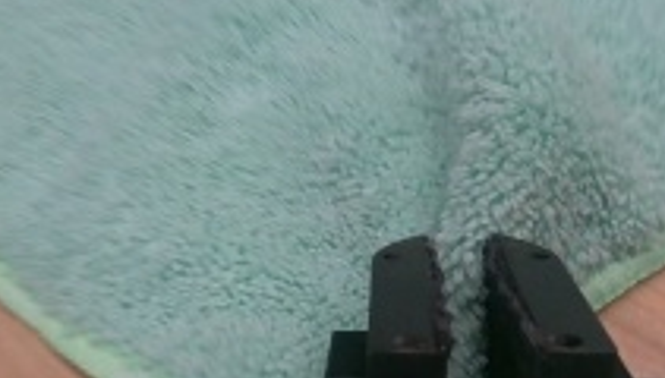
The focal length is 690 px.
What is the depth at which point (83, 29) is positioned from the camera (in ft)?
0.624

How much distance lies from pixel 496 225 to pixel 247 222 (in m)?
0.048

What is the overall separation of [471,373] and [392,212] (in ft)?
0.126

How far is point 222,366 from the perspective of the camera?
0.105 metres

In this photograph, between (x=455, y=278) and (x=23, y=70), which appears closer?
(x=455, y=278)

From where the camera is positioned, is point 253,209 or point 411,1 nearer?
point 253,209

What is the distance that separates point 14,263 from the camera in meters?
0.141

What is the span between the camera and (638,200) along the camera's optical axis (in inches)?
4.35

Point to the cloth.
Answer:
(452, 193)

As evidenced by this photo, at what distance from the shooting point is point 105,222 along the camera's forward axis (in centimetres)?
13.9

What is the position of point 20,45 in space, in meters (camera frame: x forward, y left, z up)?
(0.191, 0.081, 0.037)

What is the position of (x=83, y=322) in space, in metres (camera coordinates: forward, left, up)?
(0.120, 0.042, -0.023)

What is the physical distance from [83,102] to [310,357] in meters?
0.101

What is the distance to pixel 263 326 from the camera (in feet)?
0.357

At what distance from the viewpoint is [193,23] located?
0.182 m

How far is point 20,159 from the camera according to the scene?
162 millimetres

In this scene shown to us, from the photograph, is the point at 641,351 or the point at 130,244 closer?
the point at 641,351

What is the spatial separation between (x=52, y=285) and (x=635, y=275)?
10.2 centimetres
